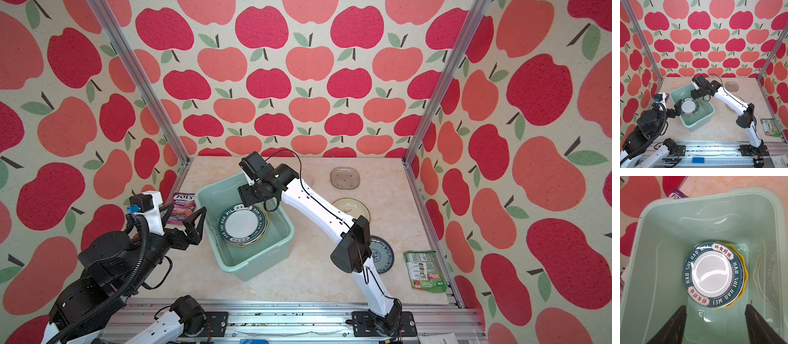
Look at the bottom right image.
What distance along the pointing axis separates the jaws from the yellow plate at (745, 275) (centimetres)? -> about 16.1 cm
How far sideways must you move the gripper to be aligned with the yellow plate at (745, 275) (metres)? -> 0.091 m to the right
